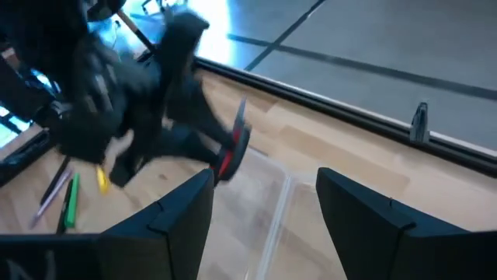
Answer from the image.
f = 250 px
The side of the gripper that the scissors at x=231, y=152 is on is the left.
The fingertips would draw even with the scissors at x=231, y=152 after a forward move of 127 mm.
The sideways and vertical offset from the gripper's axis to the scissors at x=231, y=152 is 26 mm to the left and 40 mm down.
